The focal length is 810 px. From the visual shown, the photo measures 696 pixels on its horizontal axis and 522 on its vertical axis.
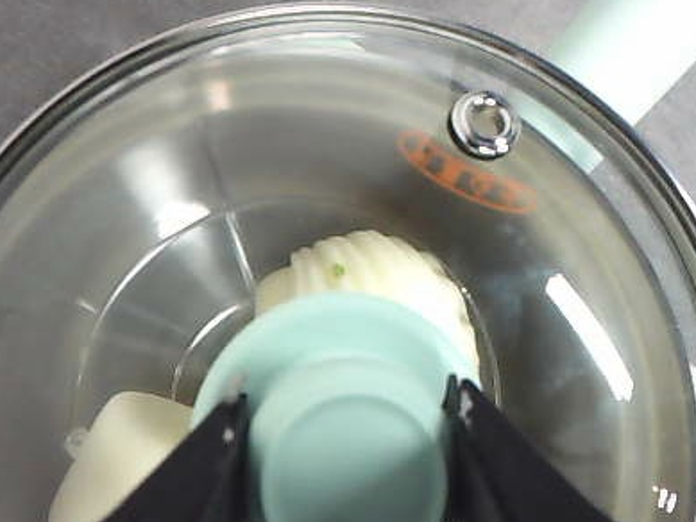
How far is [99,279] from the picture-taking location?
0.551 ft

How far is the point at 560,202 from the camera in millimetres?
167

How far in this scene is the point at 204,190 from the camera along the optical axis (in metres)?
0.170

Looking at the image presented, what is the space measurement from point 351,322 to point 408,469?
25 millimetres

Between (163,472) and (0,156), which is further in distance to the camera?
(0,156)

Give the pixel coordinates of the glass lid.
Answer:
(124, 274)

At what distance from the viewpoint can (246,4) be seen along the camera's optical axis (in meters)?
0.304

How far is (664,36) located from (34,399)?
0.537ft

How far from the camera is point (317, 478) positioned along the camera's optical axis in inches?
4.16

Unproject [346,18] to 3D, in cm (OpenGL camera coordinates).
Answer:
(0.0, 5.0, -16.4)

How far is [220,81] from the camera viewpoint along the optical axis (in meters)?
0.161

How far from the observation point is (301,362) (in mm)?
122

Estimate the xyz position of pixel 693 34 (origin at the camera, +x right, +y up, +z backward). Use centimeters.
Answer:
(8.5, 5.6, -19.8)

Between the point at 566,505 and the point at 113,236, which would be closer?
the point at 566,505

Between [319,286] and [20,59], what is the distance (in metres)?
0.183

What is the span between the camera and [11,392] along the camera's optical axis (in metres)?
0.161

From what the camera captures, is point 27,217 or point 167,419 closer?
point 27,217

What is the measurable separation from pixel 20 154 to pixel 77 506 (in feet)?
0.238
